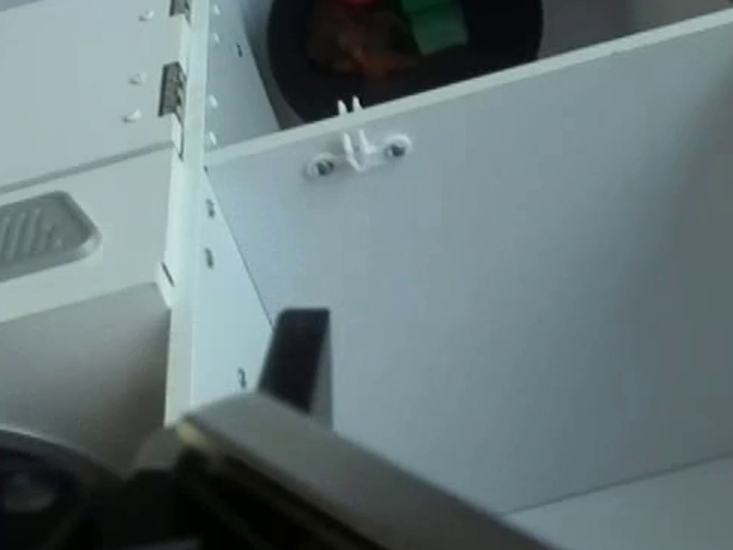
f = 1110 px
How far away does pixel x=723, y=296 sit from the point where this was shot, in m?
0.525 m

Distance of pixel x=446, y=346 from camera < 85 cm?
yes

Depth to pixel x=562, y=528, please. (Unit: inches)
23.6 in

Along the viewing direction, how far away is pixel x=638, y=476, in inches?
23.7 in

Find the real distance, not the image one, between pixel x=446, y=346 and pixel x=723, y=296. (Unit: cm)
13.5 cm

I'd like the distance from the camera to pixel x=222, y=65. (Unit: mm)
564 mm

